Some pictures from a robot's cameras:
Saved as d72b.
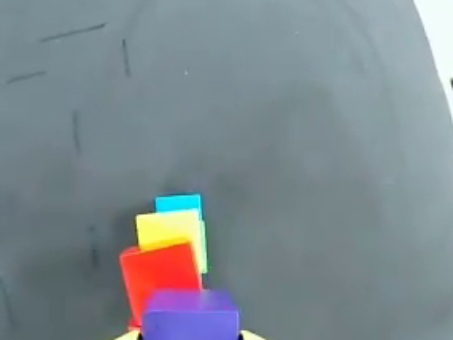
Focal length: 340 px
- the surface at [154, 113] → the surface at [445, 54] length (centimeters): 163.4
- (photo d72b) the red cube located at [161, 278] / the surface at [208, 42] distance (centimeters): 21.2
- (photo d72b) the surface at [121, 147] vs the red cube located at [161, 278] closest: red cube located at [161, 278]
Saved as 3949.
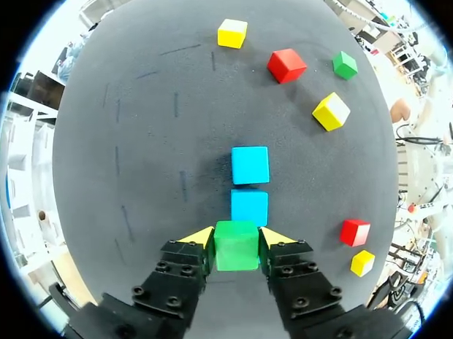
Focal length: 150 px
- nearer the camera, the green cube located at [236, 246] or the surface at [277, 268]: surface at [277, 268]
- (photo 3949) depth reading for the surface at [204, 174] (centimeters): 15.4
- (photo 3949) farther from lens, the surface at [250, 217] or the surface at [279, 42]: surface at [279, 42]
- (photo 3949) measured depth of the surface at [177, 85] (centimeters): 15.6
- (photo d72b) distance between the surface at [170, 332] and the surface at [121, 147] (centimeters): 18.1
